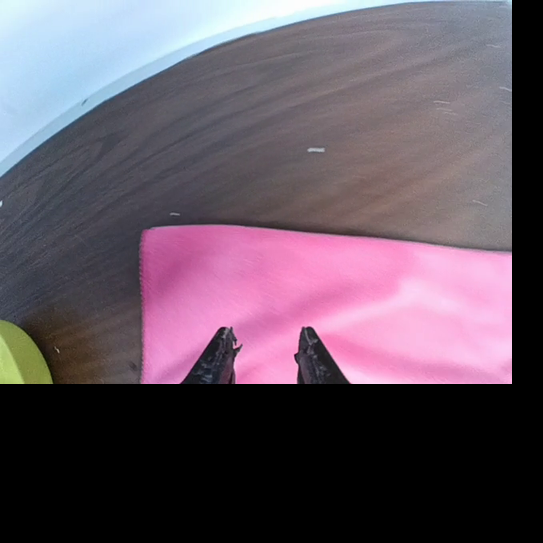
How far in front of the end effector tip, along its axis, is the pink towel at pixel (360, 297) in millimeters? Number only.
63
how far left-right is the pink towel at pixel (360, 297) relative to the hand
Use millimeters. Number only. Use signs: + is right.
65
